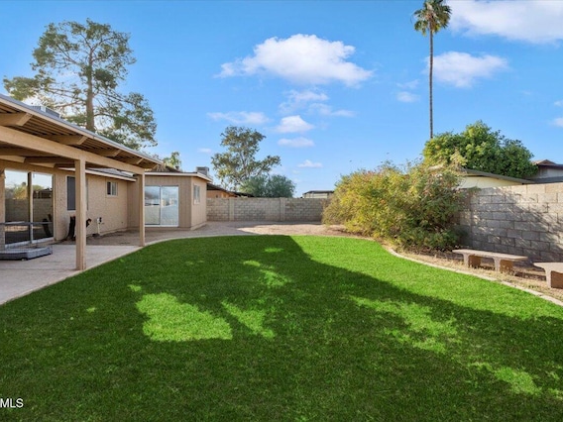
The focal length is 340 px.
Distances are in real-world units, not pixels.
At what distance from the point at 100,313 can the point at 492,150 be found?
1011 inches

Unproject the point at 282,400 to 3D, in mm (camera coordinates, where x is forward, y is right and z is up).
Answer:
(2605, 9, -1464)

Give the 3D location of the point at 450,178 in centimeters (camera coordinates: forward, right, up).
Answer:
(1012, 495, 94)

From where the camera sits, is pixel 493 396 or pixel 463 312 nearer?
pixel 493 396

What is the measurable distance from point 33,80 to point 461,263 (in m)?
24.3

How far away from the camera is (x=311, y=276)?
6.53 m

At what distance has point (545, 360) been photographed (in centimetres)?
335

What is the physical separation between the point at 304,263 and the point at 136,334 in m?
4.59

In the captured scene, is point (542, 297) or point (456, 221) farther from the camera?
point (456, 221)

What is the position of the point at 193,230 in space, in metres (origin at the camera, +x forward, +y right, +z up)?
(15.76, -4.14, -0.92)

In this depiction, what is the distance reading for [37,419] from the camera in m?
2.29

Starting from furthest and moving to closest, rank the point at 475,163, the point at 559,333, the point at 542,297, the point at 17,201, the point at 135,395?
1. the point at 475,163
2. the point at 17,201
3. the point at 542,297
4. the point at 559,333
5. the point at 135,395

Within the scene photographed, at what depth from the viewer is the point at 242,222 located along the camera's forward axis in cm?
2198

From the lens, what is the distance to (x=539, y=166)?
24204mm

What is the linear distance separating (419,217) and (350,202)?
11.9ft

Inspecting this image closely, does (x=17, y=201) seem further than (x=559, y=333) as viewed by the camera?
Yes

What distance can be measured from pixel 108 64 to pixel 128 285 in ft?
71.9

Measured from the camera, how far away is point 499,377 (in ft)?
9.90

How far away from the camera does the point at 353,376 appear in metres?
2.98

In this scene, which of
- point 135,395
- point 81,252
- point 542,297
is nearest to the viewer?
point 135,395

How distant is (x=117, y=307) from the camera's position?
4.60 meters

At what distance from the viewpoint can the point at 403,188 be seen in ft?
34.5

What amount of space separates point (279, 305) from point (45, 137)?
527 cm
